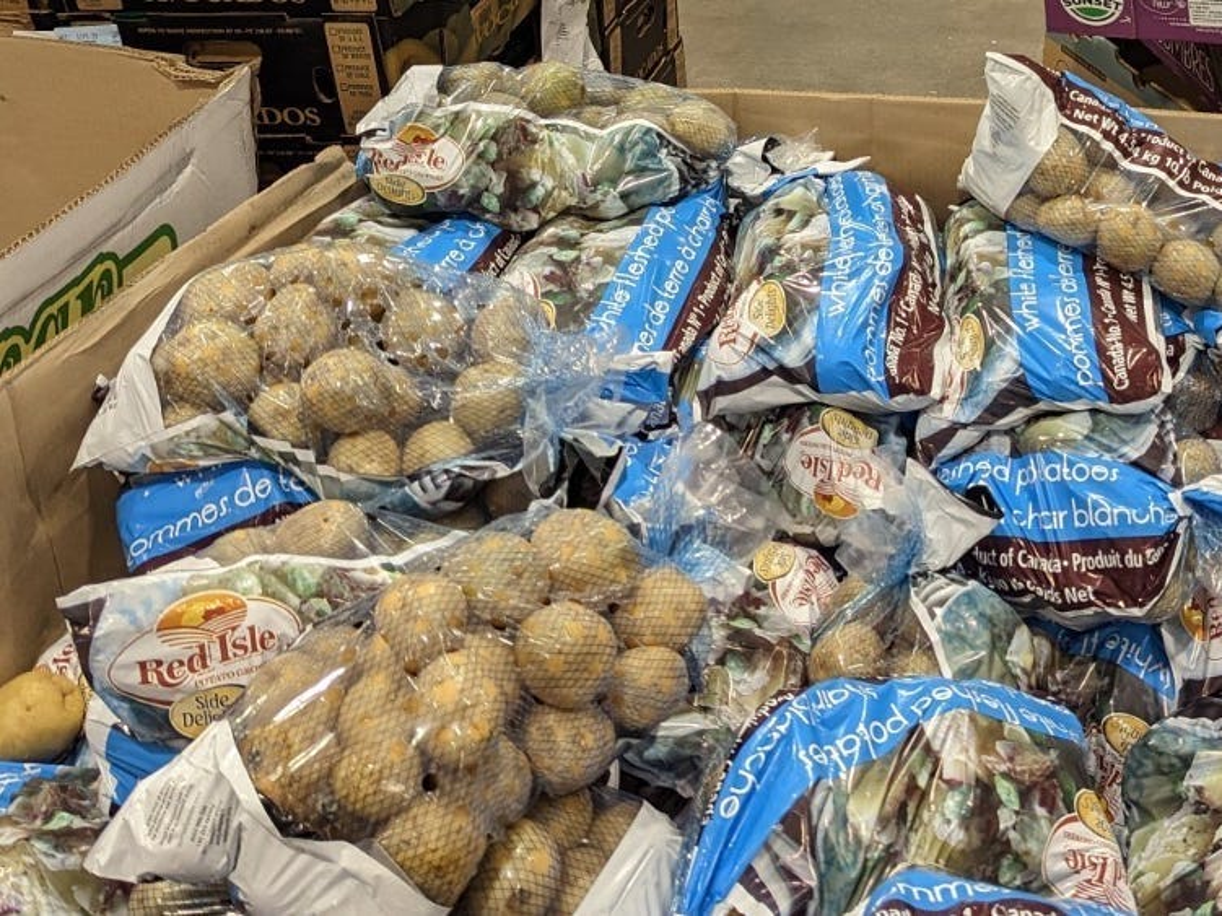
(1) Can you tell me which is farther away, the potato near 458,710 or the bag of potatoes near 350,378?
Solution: The bag of potatoes.
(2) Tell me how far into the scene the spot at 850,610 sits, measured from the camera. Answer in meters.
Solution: Around 1.35m.
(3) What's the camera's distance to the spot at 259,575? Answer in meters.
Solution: Around 1.25m.
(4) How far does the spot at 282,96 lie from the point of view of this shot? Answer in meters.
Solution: Around 1.86m.
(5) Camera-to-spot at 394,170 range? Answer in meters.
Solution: Around 1.67m.
